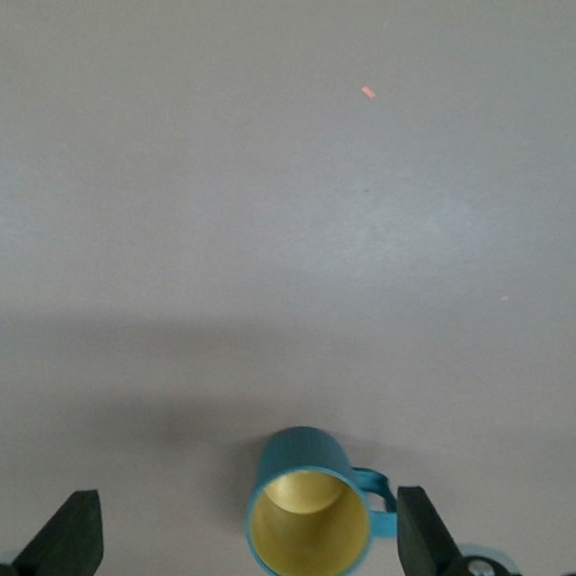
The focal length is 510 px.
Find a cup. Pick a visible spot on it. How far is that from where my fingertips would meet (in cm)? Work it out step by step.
Where the fingertips would meet: pixel (249, 497), depth ≈ 16.4 cm
Cup: pixel (308, 523), depth ≈ 38.8 cm
Forward = object depth − fingertip depth = 38.8 − 16.4 = 22.4 cm
Right of the fingertips ≈ 3.1 cm
Down from the fingertips ≈ 10.2 cm
Distance = √(forward² + right² + down²) = √(22.4² + 3.1² + 10.2²) = 24.8 cm
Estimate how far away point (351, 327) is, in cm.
40.3
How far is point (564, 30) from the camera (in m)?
0.383
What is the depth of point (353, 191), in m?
0.395
